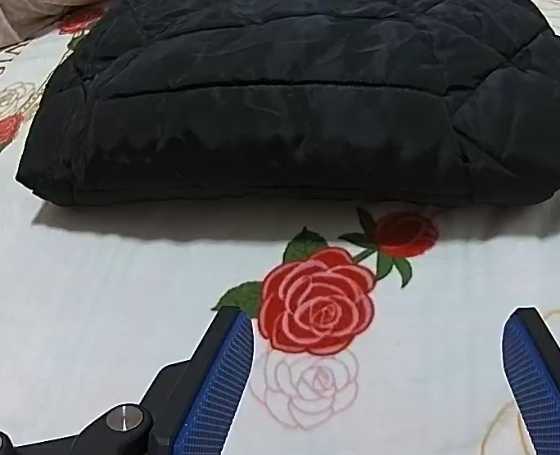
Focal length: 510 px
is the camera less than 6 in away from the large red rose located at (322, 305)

No

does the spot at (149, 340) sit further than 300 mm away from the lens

Yes

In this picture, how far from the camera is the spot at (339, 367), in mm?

Roughly 332 mm from the viewpoint.

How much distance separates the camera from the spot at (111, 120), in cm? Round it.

The camera is 41 cm from the spot at (111, 120).

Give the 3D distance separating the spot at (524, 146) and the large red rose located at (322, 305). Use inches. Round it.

~7 in

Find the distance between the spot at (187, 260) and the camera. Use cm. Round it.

The depth is 42 cm.

